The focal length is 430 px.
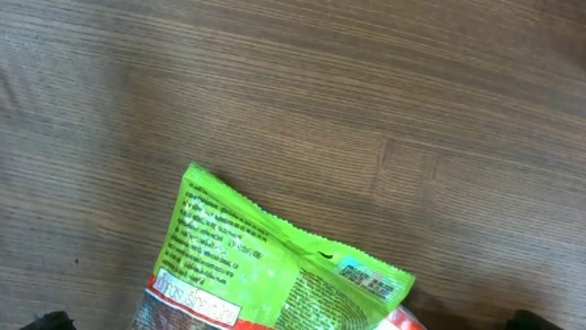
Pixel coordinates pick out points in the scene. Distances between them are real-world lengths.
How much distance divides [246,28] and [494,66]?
0.17m

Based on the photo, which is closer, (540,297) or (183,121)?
(183,121)

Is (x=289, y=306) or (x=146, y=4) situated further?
(x=146, y=4)

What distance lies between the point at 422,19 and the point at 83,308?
27.8 cm

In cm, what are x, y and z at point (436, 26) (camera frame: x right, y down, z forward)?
(9.6, -9.2, 28.9)

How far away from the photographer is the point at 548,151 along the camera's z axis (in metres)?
0.30

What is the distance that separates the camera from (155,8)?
26.0 cm

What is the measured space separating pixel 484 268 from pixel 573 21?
18.8 cm

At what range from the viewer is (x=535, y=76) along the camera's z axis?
298 millimetres

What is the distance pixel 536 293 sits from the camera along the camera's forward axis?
28.8cm

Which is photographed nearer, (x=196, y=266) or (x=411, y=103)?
(x=196, y=266)

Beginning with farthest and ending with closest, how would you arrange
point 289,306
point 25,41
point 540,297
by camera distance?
point 540,297 → point 25,41 → point 289,306

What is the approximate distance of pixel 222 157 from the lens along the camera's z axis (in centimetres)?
26.1

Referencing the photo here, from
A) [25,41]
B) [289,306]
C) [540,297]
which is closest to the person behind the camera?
[289,306]

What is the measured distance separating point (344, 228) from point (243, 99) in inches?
4.04

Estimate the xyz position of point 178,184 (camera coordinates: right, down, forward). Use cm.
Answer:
(-6.9, 1.2, 25.5)

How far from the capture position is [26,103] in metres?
0.24

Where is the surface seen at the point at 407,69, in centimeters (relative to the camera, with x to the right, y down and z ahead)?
(7.6, -6.3, 28.3)

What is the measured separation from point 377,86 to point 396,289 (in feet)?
0.42

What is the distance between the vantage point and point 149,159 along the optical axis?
25.4 centimetres

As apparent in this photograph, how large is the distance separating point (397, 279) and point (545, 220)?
0.13 m

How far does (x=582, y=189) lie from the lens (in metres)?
0.30

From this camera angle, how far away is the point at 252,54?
0.879 ft
